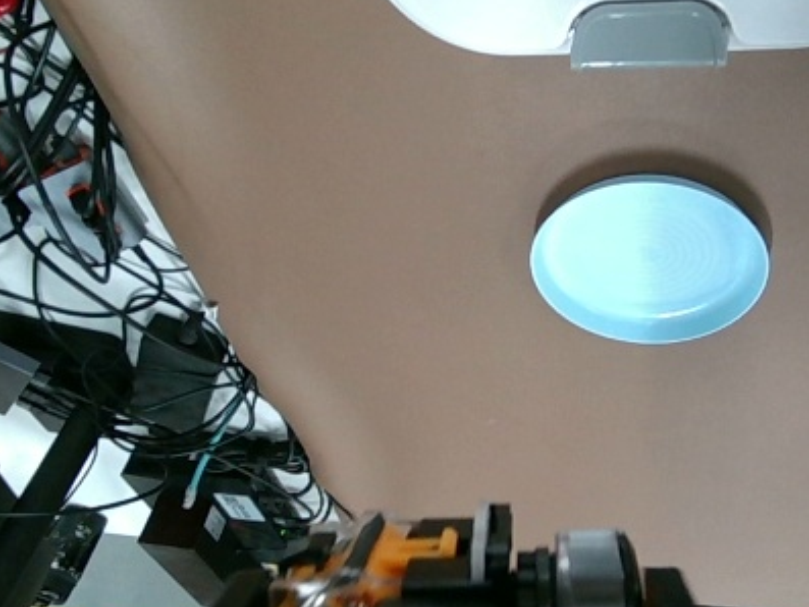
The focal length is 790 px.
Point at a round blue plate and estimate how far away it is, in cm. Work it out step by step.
Location: (646, 259)
Endpoints: (530, 259), (769, 259)
Size in pixels = 769 - 530 = 239 px
True size ≈ 19.0 cm
Distance from the camera = focal length · true size / size in pixels = 790 · 19.0 / 239 = 62.8 cm
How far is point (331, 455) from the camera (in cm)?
101.2
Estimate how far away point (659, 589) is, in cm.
14.1
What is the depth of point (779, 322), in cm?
68.9
